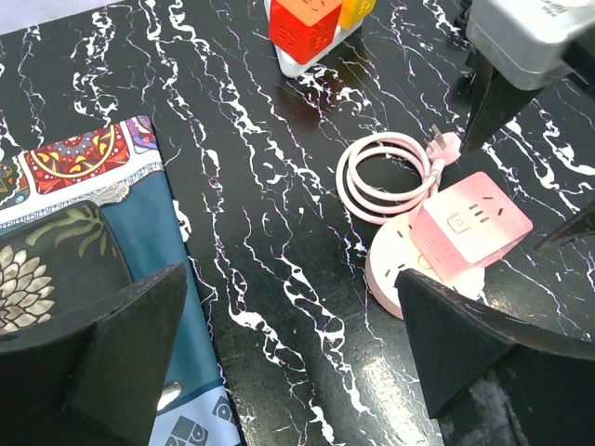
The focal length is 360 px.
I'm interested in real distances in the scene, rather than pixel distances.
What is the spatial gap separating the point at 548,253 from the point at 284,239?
10.21 inches

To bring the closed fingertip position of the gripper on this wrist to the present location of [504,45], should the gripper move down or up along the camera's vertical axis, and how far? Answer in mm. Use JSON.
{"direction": "up", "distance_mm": 85}

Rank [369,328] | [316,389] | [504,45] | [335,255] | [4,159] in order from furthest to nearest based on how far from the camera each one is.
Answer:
[4,159] → [335,255] → [369,328] → [316,389] → [504,45]

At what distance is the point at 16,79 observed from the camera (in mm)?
476

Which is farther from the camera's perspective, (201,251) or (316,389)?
(201,251)

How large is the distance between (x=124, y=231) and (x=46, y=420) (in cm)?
33.1

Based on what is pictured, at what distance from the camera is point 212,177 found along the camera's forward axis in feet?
1.308

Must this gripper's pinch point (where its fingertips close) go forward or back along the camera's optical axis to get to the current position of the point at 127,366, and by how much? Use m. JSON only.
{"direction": "back", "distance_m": 0.053}

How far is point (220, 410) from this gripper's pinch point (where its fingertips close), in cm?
19.4

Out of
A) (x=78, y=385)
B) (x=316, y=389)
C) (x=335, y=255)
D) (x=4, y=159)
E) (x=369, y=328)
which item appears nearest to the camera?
(x=78, y=385)

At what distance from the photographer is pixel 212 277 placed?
34.9 cm

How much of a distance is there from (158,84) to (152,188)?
0.166 meters

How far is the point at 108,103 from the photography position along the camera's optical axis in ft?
1.483

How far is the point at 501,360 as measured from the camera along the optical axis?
7.8cm

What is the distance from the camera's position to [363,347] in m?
0.317

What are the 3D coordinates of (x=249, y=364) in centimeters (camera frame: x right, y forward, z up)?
(-4.3, 31.4, -12.0)

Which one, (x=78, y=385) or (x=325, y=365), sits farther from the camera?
(x=325, y=365)

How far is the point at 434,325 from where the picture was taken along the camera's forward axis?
0.371 feet

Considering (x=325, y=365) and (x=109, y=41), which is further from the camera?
(x=109, y=41)

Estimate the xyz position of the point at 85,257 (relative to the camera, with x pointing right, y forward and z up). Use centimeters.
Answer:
(-20.6, 34.6, -3.0)

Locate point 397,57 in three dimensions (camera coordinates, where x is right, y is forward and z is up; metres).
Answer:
(0.129, 0.472, 0.222)

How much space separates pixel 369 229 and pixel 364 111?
6.16 inches

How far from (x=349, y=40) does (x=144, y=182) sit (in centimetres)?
32.7

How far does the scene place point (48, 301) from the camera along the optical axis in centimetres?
33.1

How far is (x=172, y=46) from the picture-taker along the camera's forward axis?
1.621 feet

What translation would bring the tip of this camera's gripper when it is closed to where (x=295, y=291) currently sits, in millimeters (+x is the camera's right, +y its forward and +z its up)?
(-2, 191, -42)
